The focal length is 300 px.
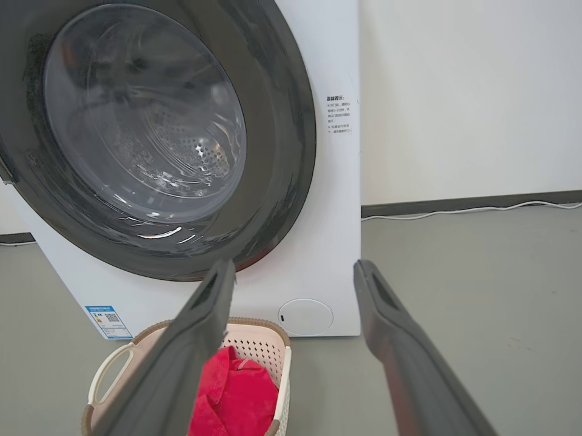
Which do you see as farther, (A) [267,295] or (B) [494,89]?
(B) [494,89]

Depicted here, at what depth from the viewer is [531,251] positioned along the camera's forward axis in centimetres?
85.4

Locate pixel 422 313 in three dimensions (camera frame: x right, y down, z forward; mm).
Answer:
(316, 231, 698)

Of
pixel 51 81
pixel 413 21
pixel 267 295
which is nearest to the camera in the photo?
pixel 51 81

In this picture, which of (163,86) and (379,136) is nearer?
(163,86)

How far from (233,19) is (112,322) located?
0.696 meters

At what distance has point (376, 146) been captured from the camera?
3.455 ft

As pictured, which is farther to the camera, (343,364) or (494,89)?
(494,89)

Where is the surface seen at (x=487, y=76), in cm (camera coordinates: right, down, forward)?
(59.3, -42.7, 91.7)

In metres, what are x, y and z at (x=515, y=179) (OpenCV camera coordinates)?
(0.807, -0.139, 1.074)

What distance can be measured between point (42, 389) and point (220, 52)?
80.8 cm

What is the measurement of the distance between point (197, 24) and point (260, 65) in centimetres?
8.6

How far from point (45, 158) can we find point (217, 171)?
276 millimetres

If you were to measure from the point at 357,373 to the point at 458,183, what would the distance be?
0.831 meters

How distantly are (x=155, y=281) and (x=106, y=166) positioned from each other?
9.51 inches

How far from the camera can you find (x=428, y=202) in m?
1.138

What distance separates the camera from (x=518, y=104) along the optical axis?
95.3cm

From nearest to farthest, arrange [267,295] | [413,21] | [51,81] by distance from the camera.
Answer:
1. [51,81]
2. [267,295]
3. [413,21]

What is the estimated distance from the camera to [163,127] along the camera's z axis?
0.491 metres

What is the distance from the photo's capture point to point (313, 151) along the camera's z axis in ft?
1.305

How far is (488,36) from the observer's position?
86.3 cm

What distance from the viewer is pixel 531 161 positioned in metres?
1.037

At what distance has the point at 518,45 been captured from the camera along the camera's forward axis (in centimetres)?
87.0
